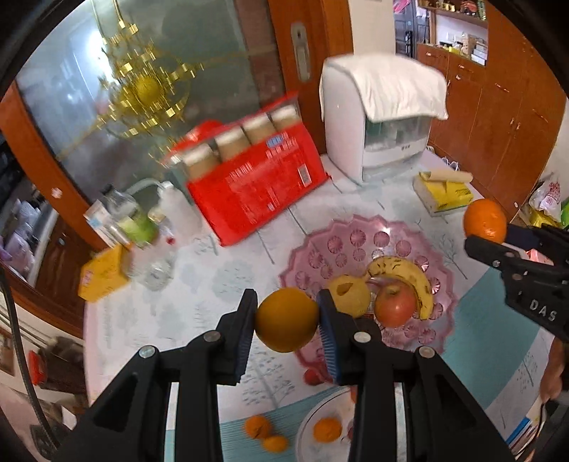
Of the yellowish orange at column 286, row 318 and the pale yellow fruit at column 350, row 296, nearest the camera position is the yellowish orange.
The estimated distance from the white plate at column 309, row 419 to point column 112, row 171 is sixty-seven centimetres.
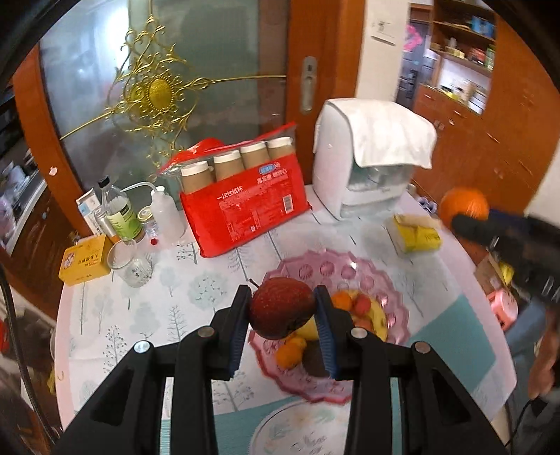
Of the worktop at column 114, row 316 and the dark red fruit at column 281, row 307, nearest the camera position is the dark red fruit.
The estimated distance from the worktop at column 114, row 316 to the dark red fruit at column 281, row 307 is forty-seven centimetres.
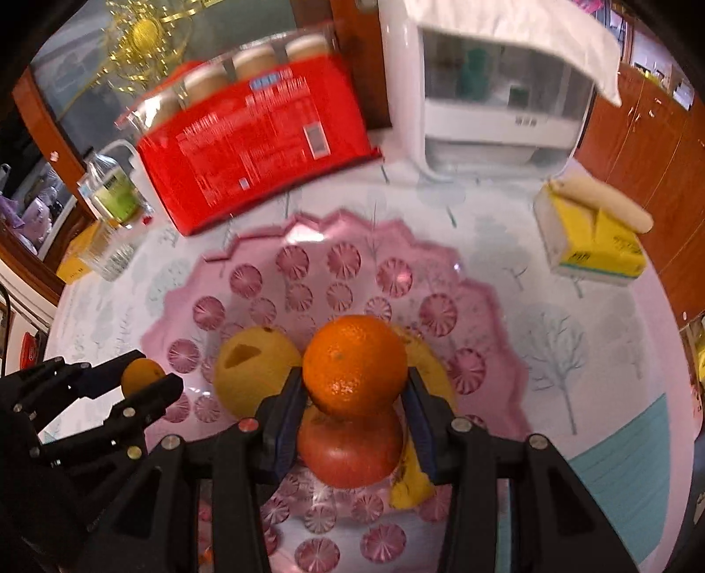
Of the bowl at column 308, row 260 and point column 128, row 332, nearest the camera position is the bowl at column 308, row 260.
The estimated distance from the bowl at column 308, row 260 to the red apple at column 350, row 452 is fifteen centimetres.
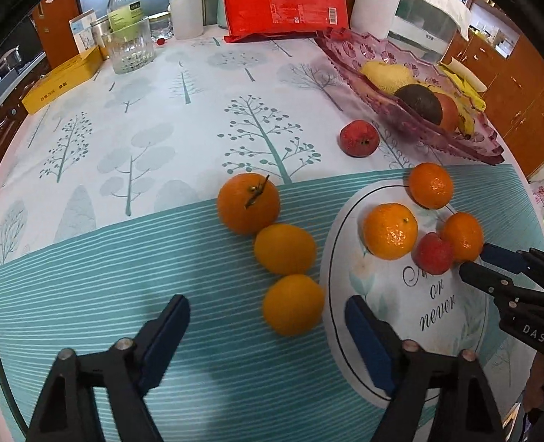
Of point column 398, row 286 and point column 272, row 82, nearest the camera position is point column 398, row 286.
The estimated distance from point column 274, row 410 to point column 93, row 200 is twenty-two centimetres.
